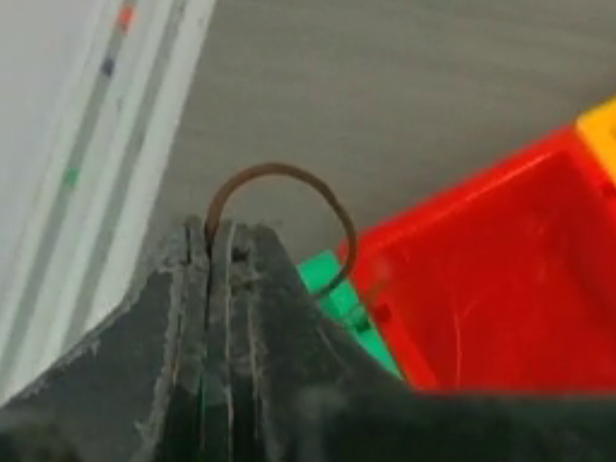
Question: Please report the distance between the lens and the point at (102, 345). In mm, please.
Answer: approx. 97 millimeters

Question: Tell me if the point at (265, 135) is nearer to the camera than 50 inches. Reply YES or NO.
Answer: YES

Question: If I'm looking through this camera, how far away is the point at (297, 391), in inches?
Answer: approx. 3.4 inches

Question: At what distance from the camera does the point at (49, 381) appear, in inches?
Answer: approx. 3.5 inches

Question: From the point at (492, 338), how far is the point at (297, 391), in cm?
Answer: approx. 43.2 centimeters

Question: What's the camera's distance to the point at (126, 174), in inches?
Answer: approx. 22.1 inches

